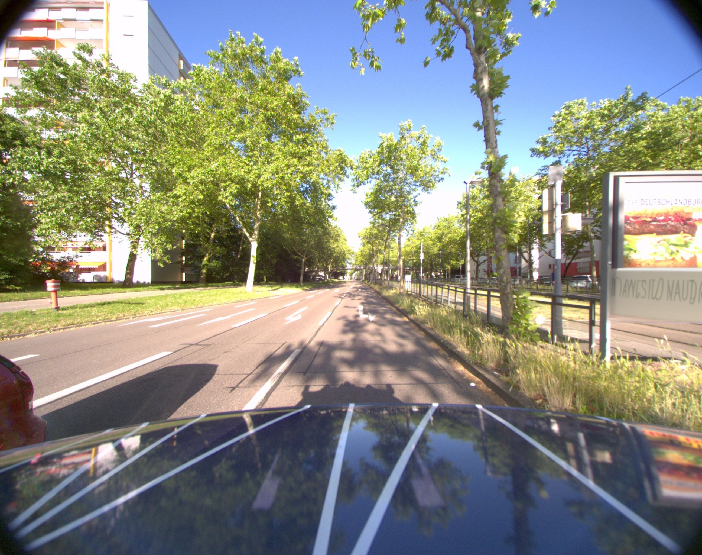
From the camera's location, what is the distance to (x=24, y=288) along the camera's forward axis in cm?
1403

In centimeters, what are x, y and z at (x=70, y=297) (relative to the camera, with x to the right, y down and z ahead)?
(-1672, 101, 1462)

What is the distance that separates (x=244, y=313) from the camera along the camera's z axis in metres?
12.5

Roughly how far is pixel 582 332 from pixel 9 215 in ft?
87.7

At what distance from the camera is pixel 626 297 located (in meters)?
3.19

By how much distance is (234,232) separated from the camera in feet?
129

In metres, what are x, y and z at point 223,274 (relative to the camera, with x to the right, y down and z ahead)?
(-18.93, -0.89, 36.11)

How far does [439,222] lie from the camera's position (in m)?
40.7

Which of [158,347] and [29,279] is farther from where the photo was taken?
[29,279]

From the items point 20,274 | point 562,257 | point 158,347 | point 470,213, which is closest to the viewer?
point 562,257

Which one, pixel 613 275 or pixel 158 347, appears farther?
pixel 158 347

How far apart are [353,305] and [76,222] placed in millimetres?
16429

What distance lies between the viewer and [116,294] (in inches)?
678

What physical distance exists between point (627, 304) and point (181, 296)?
2039cm

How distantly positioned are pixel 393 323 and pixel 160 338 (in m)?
7.49

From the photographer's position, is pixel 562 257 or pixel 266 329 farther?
pixel 266 329

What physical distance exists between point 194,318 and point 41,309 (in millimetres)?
6513

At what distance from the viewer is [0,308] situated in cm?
1076

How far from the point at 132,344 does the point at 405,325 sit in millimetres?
8135

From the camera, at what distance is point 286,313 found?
40.8 ft

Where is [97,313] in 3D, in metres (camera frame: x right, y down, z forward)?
(-10.80, 1.42, 10.44)

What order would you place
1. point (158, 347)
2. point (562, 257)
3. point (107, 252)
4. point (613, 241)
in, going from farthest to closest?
point (107, 252), point (158, 347), point (562, 257), point (613, 241)

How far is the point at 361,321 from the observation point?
946 cm
